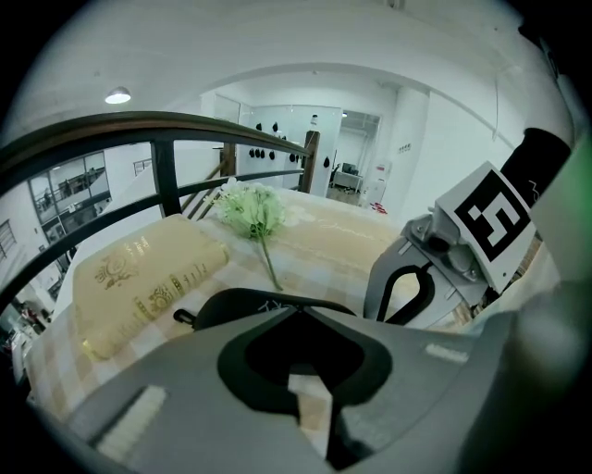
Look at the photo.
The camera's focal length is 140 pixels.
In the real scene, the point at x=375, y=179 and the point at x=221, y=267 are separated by 115.0 in, point to point.
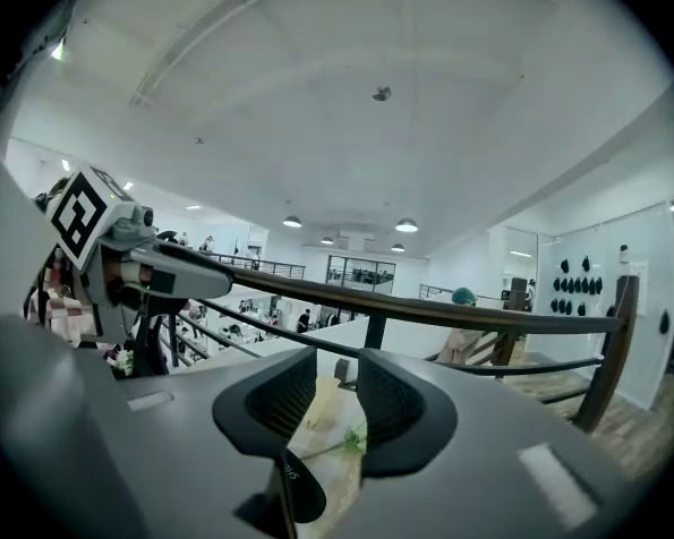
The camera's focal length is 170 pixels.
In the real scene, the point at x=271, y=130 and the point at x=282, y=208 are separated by 115.9 in, point to point.
